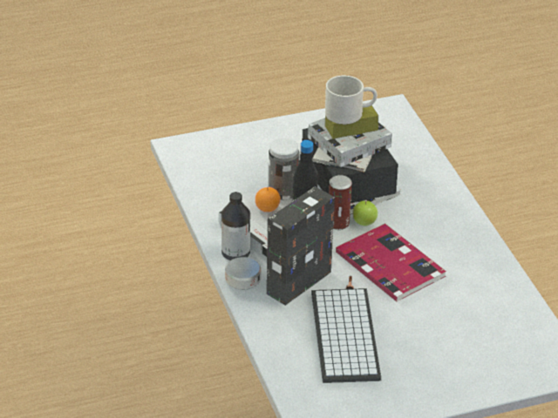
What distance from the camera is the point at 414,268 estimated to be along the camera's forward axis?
13.532ft

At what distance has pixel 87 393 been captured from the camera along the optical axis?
4.815 metres

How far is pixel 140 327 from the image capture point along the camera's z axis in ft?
16.498

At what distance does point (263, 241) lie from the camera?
4.163m

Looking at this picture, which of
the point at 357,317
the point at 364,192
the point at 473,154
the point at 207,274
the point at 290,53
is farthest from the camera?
the point at 290,53

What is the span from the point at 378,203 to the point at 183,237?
1.151 metres

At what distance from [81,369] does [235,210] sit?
1.025m

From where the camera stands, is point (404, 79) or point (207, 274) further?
point (404, 79)

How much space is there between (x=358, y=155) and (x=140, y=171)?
148.2 centimetres

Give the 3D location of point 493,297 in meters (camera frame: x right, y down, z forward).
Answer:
(0.499, 0.206, 4.073)

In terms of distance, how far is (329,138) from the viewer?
14.037ft

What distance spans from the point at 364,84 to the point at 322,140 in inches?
69.09

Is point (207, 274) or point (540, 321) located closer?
point (540, 321)

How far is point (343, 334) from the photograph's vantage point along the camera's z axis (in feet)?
12.921

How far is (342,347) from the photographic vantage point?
3904 millimetres

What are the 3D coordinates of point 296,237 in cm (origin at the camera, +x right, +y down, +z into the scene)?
(3.8, 6.4, 394.0)

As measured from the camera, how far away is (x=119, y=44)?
20.331 feet

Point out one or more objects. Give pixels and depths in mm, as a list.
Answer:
- jar (282, 166): 4278 mm
- can (341, 200): 4198 mm
